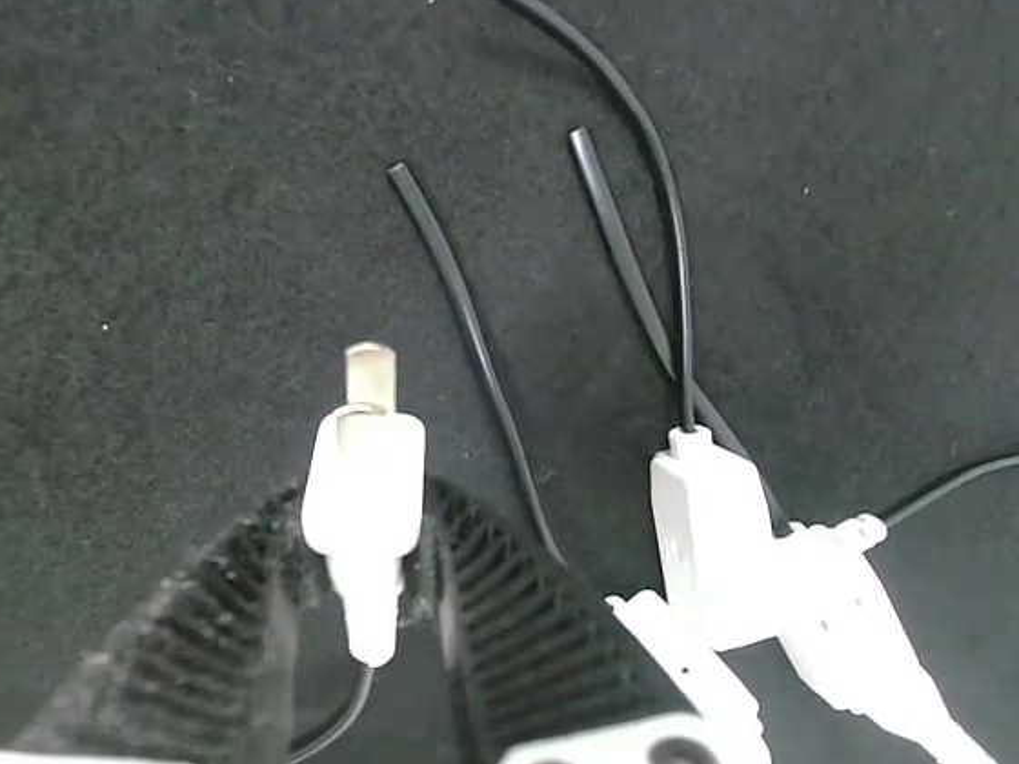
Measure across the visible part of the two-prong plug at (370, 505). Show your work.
Physical size ≈ 1.8 cm
Opposite edges: (304, 493), (420, 514)
Size in pixels = √((420 - 304)² + (514 - 493)²) = 118 px
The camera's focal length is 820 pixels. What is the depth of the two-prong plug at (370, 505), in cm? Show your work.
Distance = focal length · physical size / size in pixels = 820 · 1.8 / 118 = 12.5 cm
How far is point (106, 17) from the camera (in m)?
0.170
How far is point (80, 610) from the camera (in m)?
0.205
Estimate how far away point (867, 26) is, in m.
0.201
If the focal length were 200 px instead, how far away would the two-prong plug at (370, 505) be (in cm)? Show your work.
Distance = focal length · physical size / size in pixels = 200 · 1.8 / 118 = 3.1 cm
